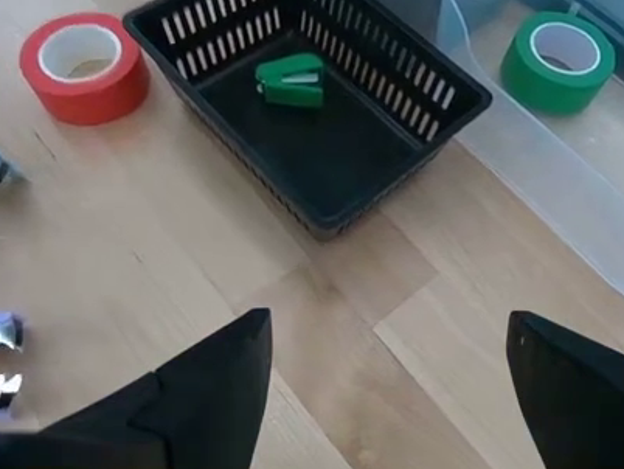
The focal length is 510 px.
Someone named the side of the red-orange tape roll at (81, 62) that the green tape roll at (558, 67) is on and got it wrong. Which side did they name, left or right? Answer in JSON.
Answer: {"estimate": "left"}
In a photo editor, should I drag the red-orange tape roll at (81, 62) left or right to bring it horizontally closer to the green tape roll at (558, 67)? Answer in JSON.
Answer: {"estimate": "right"}
